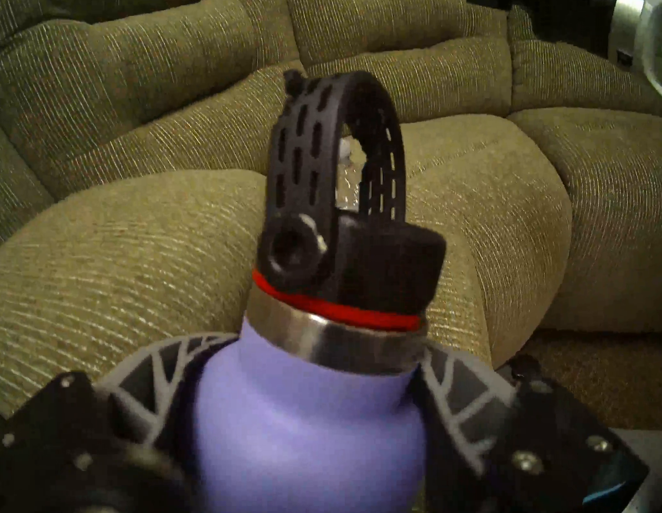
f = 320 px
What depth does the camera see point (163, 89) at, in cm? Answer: The distance from the camera to point (163, 89) is 51.4 centimeters.
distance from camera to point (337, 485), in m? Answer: The estimated depth of point (337, 485) from the camera is 0.069 meters.
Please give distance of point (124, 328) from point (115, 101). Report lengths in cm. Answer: Point (115, 101) lies at a distance from point (124, 328) of about 46.5 centimeters.
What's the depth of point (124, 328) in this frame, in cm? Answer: From where the picture was taken, point (124, 328) is about 17.3 centimeters away.
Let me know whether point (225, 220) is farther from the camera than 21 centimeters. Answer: Yes
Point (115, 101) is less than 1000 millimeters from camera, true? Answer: Yes
